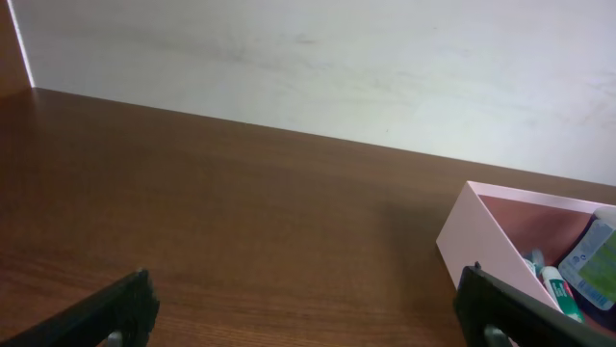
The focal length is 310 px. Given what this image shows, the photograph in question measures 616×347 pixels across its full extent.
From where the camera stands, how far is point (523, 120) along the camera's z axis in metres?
0.589

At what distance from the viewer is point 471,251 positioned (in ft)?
1.037

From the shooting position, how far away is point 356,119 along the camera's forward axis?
605mm

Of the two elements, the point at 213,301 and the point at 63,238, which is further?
the point at 63,238

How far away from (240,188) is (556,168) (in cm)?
64.0

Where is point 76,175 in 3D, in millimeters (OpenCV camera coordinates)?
(-295, 2, 393)

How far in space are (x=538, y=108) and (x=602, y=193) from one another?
220mm

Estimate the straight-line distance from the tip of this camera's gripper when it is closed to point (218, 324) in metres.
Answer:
0.200

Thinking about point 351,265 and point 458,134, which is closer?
point 351,265

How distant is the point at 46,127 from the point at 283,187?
386 millimetres

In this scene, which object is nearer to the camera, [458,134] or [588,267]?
[588,267]

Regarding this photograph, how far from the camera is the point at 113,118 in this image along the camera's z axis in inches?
21.44

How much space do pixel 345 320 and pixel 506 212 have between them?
232 mm

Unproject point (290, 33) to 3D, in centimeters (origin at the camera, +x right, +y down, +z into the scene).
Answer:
(-3.2, -24.1, 53.3)

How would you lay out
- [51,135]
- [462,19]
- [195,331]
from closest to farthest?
[195,331]
[51,135]
[462,19]

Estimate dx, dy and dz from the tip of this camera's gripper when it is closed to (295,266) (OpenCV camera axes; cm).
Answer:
(-1.2, 6.2, 23.0)

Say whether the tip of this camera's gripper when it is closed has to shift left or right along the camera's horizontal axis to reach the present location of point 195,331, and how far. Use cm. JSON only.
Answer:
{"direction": "left", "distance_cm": 9.0}

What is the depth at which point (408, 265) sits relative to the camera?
13.85 inches

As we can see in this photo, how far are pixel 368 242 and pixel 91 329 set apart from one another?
1.090ft

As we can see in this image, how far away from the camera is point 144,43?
0.552 metres

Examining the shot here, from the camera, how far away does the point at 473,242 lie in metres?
0.315

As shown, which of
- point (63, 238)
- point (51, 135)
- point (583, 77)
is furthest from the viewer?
point (583, 77)

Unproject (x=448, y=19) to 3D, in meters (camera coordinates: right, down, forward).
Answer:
(0.229, -0.254, 0.510)

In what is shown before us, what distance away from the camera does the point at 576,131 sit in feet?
1.949

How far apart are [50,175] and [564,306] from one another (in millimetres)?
598

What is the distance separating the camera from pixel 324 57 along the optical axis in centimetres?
55.0

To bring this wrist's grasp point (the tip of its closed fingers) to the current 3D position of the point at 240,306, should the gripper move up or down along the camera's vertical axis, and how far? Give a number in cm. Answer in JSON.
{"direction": "down", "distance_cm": 8.3}
